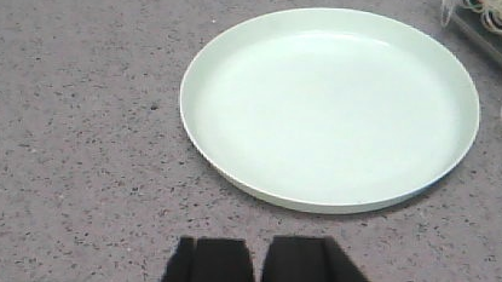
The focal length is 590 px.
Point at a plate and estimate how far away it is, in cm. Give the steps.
Position in the image: (324, 110)
Endpoints: (180, 111), (478, 111)
Span in the image = 478 - 180 = 298 px
True span ≈ 18.2 cm
Depth = focal length · true span / span in the image = 590 · 18.2 / 298 = 36.0 cm
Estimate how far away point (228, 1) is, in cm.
48.8
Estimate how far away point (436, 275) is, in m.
0.300
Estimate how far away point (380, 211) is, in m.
0.330
